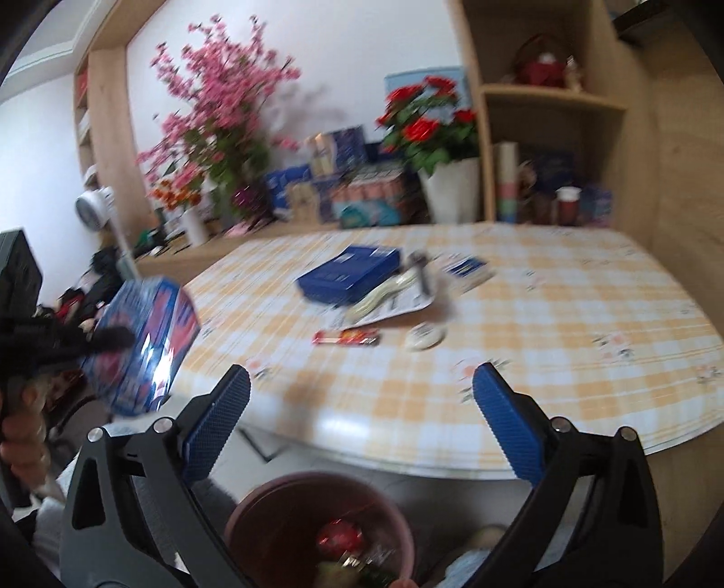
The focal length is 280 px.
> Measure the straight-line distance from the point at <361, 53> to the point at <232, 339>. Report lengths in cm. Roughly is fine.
About 107 centimetres.
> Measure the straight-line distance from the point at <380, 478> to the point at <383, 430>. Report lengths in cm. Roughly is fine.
About 51 centimetres.
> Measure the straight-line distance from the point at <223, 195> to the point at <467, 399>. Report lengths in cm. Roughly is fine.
About 130 centimetres.
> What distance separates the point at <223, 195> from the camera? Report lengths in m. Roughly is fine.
About 1.15 metres.
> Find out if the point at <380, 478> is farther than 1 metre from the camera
Nope.
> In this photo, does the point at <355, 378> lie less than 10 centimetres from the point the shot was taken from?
Nope.
